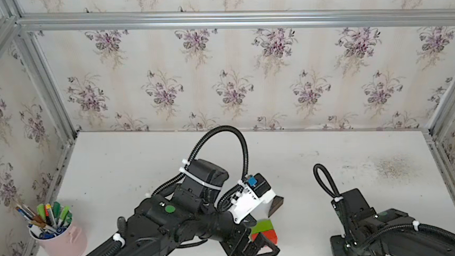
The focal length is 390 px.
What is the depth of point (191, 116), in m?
1.221
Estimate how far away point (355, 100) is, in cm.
119.2
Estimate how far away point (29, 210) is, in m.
0.873
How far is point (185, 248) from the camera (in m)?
0.696
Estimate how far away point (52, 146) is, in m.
1.161
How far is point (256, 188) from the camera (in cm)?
67.7
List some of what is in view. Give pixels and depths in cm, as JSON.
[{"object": "colourful pens bundle", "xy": [49, 219], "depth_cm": 90.1}]
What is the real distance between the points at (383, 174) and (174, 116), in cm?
65.8
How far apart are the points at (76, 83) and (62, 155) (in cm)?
24.0
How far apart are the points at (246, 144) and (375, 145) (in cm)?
69.1
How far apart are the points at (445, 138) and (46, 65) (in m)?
1.223
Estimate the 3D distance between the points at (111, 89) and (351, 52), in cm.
70.1
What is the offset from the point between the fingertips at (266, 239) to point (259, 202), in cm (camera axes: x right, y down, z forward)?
-1.7, -7.8, -7.3
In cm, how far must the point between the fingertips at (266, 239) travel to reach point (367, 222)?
19.6
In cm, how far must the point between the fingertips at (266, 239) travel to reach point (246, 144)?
20.3
